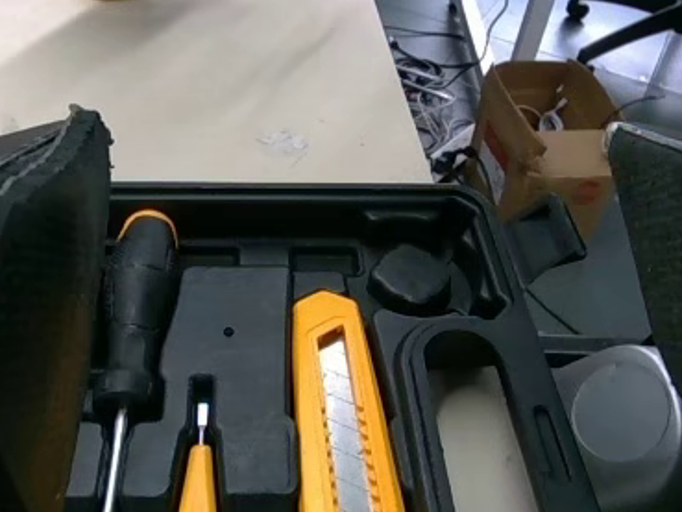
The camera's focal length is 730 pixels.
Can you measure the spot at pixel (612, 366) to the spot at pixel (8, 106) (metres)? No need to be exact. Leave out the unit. 0.35
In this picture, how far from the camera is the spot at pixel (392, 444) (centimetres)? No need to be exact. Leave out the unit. 23
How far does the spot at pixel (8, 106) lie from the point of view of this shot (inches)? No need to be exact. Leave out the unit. 14
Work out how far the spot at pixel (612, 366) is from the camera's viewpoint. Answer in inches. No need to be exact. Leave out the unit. 16
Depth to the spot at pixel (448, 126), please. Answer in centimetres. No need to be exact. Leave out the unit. 141
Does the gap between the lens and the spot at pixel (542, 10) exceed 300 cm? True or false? false
